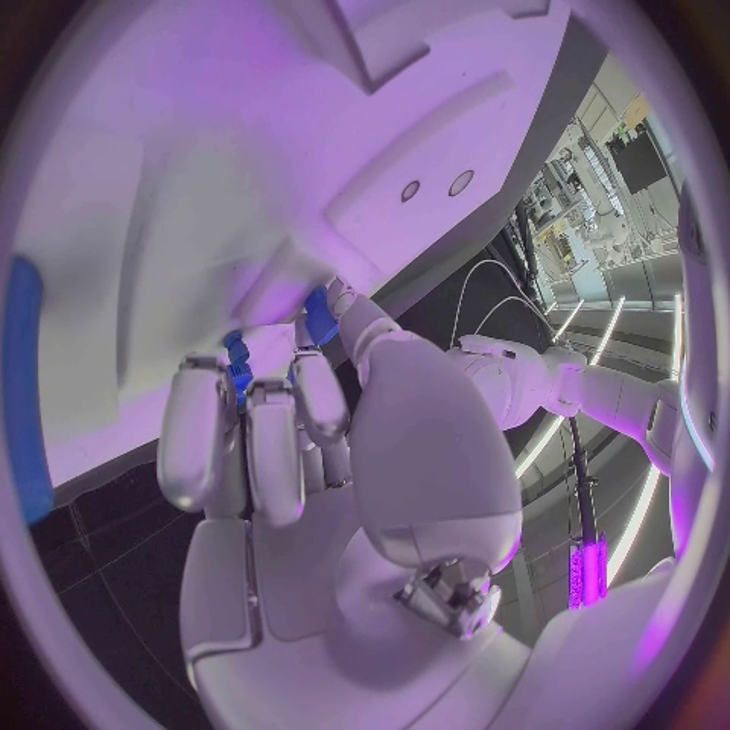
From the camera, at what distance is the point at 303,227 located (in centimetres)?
8.3

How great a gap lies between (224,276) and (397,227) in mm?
105

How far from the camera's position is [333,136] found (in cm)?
5.2

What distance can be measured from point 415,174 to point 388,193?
1.7cm

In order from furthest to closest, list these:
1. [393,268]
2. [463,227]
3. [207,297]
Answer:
[463,227] → [393,268] → [207,297]

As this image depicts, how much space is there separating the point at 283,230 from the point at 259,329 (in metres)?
0.075

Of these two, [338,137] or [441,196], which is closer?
[338,137]

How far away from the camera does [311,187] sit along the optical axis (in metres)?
0.067

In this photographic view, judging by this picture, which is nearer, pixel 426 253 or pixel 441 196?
pixel 441 196

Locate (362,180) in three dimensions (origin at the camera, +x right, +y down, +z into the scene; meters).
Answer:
(0.002, -0.064, 0.076)

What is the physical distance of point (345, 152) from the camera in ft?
0.201

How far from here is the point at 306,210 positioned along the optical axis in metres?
0.076

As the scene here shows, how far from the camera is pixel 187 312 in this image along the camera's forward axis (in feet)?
0.238

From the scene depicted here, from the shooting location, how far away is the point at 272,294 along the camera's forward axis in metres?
0.101

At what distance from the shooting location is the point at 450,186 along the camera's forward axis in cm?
10.7

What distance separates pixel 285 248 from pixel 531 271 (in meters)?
0.692

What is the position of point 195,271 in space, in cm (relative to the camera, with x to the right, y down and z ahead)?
(-6.2, -2.8, 6.0)
